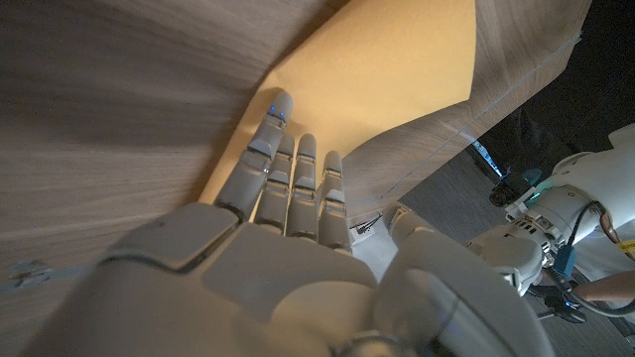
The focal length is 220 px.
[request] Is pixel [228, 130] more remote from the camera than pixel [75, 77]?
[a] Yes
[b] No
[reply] [a] Yes
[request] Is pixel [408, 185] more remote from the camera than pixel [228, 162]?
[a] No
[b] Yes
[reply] [b] Yes
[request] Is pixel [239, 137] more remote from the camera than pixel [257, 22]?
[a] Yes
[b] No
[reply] [a] Yes
